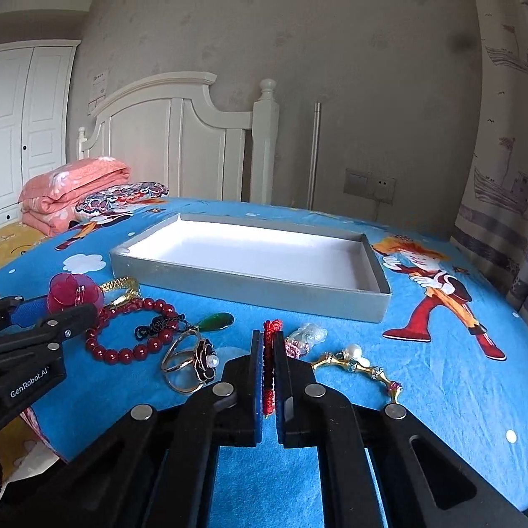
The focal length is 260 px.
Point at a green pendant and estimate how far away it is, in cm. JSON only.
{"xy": [215, 322], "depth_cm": 21.0}
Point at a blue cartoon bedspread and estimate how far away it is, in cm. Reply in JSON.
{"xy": [451, 376], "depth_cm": 16.1}
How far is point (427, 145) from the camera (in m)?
0.647
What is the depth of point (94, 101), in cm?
122.2
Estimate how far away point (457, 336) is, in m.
0.206
